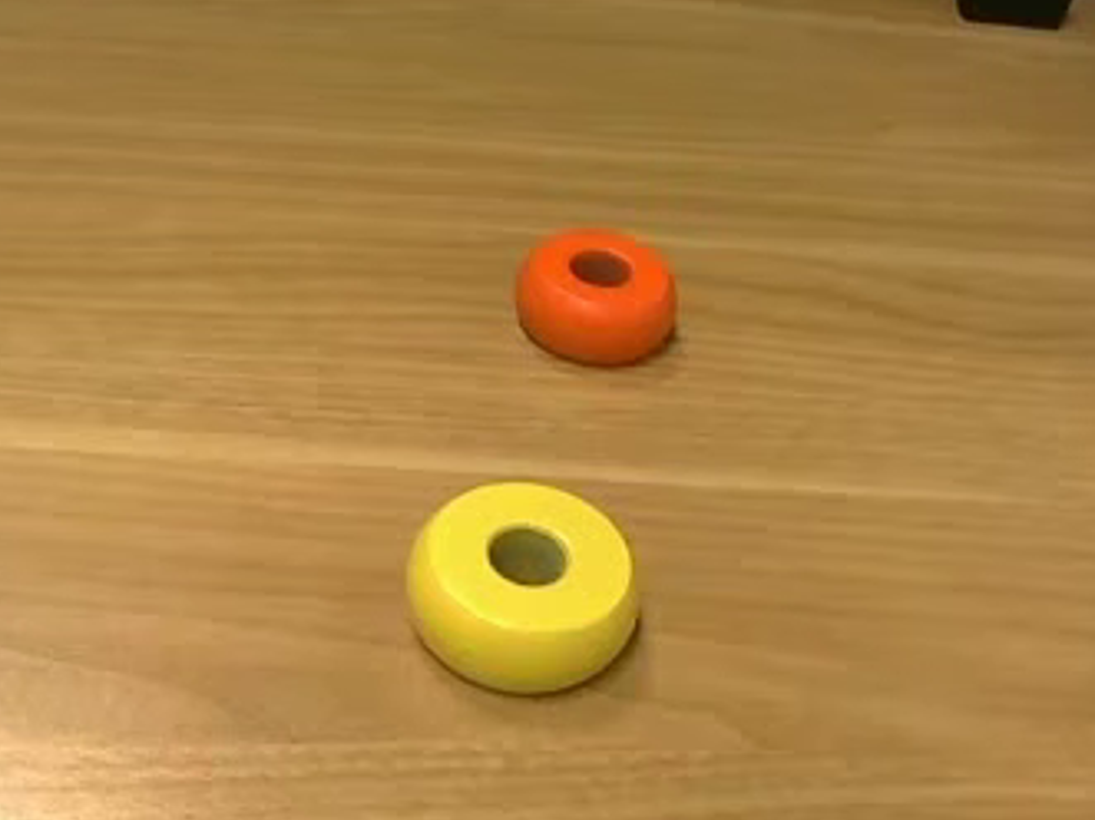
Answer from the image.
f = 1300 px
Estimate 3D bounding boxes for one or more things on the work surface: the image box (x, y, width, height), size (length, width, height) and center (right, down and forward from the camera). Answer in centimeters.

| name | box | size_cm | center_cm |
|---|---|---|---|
| yellow ring | [407, 483, 231, 211] | [4.5, 4.3, 2.0] | [-0.7, 3.9, 26.7] |

